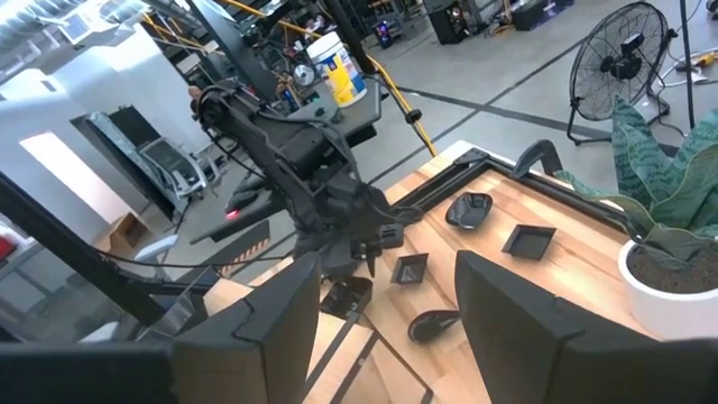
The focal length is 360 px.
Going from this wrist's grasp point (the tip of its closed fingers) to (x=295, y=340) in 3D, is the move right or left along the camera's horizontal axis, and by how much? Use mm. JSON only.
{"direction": "left", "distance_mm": 23}

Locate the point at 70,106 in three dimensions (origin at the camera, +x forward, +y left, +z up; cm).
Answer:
(468.5, 372.2, 128.4)

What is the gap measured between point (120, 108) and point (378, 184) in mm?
3902

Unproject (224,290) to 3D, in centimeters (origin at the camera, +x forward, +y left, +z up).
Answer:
(61.8, 22.4, -14.6)

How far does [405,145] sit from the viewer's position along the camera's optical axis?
10.277 feet

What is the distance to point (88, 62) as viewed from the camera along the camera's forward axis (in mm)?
4664

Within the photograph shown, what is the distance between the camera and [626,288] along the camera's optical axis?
0.378 m

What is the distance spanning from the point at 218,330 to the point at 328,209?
43.6 centimetres

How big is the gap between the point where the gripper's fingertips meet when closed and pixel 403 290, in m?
0.535

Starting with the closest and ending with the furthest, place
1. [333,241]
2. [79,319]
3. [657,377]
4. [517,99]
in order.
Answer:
1. [657,377]
2. [333,241]
3. [79,319]
4. [517,99]

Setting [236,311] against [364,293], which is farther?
[364,293]

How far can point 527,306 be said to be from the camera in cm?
7.1

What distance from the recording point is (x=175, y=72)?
493.2 cm

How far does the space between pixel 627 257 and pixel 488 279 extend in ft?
1.299

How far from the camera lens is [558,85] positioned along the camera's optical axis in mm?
2648

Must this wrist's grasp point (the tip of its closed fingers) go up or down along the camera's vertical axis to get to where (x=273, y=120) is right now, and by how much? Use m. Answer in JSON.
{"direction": "up", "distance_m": 0.138}

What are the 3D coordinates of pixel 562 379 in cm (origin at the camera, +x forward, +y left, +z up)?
(6.0, -3.5, -2.9)

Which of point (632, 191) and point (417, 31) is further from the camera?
point (417, 31)

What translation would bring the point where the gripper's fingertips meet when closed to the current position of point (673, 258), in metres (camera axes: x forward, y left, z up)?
(0.226, -0.285, -0.032)

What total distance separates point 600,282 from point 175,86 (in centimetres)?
559.5

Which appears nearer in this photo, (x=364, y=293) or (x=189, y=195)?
(x=364, y=293)

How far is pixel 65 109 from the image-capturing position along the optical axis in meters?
4.668

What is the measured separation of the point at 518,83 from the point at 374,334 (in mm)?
3169

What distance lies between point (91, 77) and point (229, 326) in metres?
6.006

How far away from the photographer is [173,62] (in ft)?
16.029

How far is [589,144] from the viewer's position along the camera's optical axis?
1.988 metres

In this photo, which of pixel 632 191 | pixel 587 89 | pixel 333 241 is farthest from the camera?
pixel 587 89
